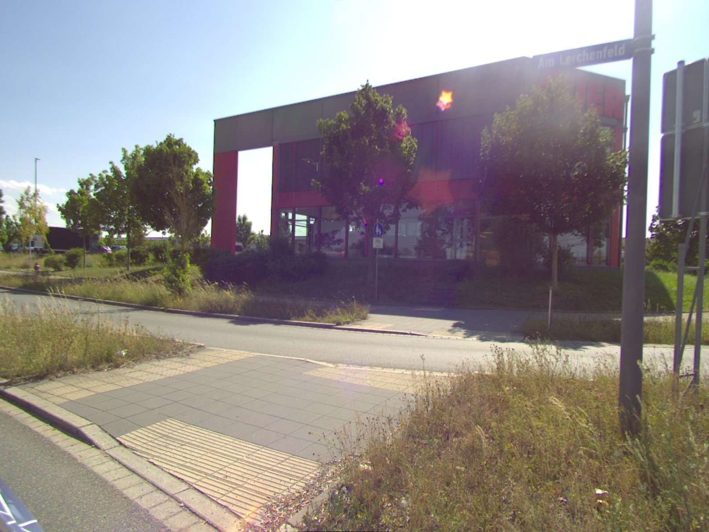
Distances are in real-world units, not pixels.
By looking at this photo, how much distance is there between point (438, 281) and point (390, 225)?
3506 millimetres

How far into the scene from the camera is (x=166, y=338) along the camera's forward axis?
8.62 m

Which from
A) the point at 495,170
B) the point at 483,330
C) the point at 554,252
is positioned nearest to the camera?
the point at 483,330

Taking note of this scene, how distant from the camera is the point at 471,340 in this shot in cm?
1017

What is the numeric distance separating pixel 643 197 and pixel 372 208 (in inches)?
684

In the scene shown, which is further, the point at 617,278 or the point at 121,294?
the point at 617,278

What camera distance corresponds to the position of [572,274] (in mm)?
21332

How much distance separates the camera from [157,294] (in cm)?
1572

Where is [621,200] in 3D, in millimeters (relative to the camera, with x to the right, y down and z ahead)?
(9354, -2237, 15758)

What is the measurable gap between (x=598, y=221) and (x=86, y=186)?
1273 inches

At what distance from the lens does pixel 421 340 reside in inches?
390

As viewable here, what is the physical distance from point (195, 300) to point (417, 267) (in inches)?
466

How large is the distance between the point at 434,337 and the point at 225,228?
27119 mm

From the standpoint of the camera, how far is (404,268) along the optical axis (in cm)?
2429

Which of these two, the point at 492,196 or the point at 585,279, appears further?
the point at 585,279

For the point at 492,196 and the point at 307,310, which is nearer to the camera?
the point at 307,310

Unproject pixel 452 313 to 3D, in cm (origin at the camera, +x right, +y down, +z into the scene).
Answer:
(329, 154, 1494)

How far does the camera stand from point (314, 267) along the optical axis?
23.1 m

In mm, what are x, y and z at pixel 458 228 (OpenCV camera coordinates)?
(6092, -2124, 26109)

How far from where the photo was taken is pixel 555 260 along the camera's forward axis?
17.3 meters

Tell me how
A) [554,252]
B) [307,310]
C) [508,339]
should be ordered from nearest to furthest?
[508,339] → [307,310] → [554,252]

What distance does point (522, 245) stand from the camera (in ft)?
67.3

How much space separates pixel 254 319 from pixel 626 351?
29.6 feet
